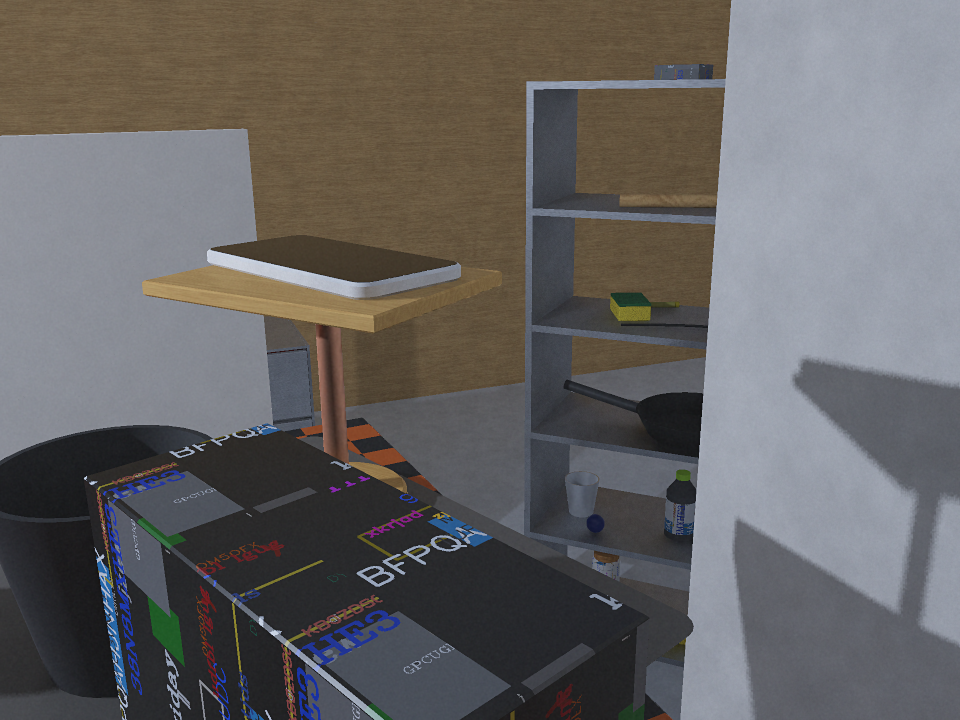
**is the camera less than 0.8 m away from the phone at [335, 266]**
Yes.

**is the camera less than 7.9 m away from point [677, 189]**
Yes.

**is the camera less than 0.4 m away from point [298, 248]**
No.

